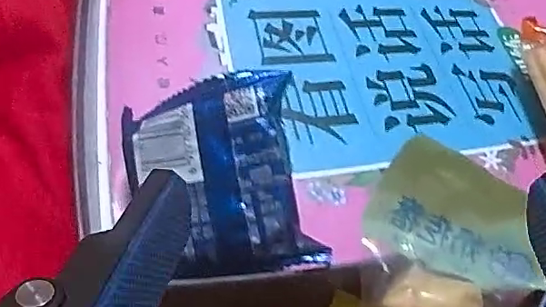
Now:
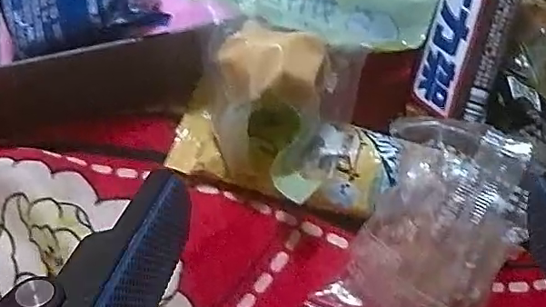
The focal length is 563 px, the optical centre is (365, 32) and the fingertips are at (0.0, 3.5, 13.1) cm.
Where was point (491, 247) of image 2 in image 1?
out of view
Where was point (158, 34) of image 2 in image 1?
[317, 269]
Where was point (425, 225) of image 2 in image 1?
out of view
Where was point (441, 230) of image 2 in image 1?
out of view
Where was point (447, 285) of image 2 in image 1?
out of view
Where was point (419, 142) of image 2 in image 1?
out of view
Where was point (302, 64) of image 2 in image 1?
out of view
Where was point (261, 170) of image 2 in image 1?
out of view
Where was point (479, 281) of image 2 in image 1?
out of view
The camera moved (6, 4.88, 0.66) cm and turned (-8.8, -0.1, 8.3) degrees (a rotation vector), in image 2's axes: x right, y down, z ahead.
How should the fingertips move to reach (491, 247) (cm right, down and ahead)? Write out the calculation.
In image 1: out of view, so can't triangulate
Depth ≈ 13.4 cm
Right of the camera ≈ 3.2 cm
Down from the camera ≈ 5.5 cm
From the fingertips = (right, down, depth) - fingertips = (3.2, 5.5, 13.4) - (0.0, 3.5, 13.1) = (3.2, 2.0, 0.3) cm
Between the fingers? no
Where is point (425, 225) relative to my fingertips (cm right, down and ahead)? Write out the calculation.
In image 1: out of view, so can't triangulate
Depth ≈ 13.9 cm
Right of the camera ≈ 1.6 cm
Down from the camera ≈ 5.0 cm
From the fingertips = (right, down, depth) - fingertips = (1.6, 5.0, 13.9) - (0.0, 3.5, 13.1) = (1.6, 1.5, 0.8) cm
Between the fingers? maybe
